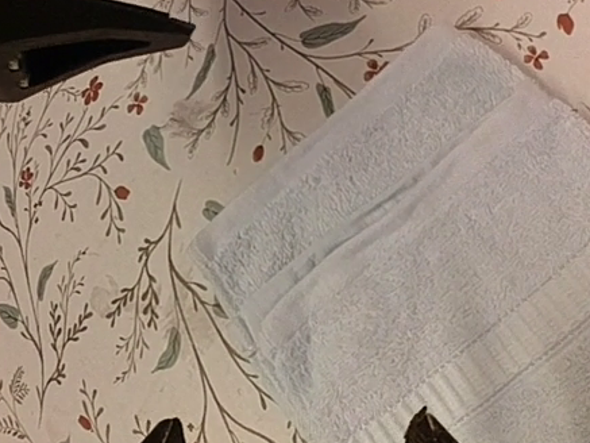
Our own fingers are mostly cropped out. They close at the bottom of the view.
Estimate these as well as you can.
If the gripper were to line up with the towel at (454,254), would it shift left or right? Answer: right
